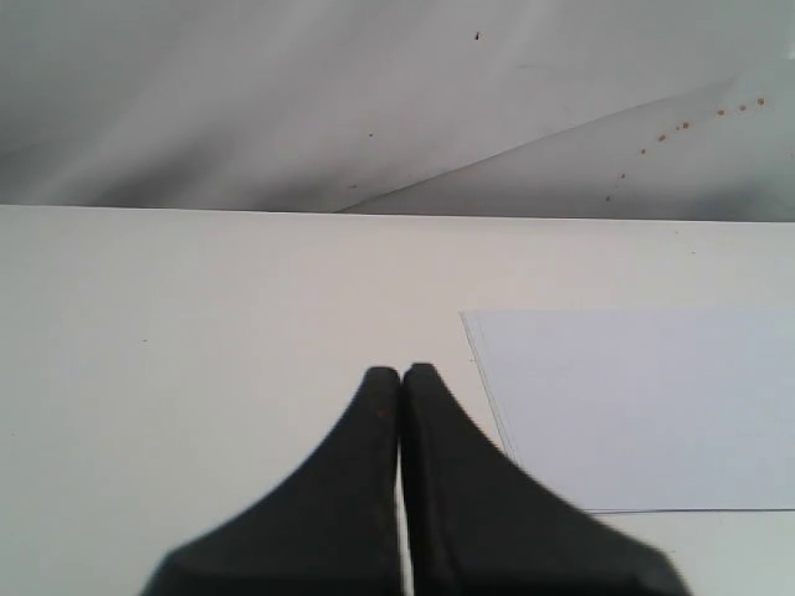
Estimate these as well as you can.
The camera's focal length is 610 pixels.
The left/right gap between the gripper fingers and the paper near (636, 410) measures 0.170 m right.
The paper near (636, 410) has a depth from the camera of 0.440 m.
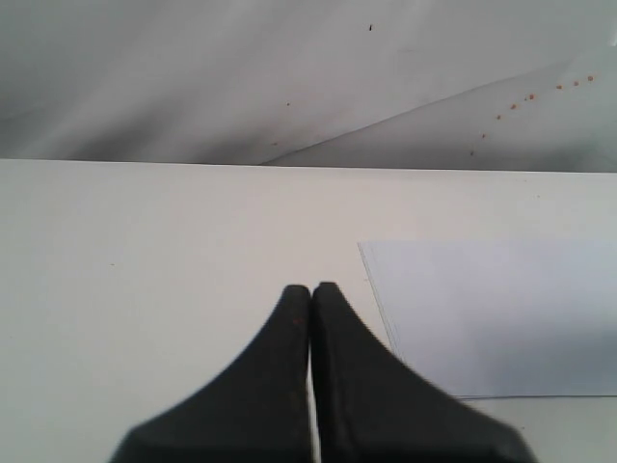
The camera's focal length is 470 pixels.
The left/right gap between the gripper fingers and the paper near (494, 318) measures 0.170 m right.
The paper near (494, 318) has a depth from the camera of 0.439 m.
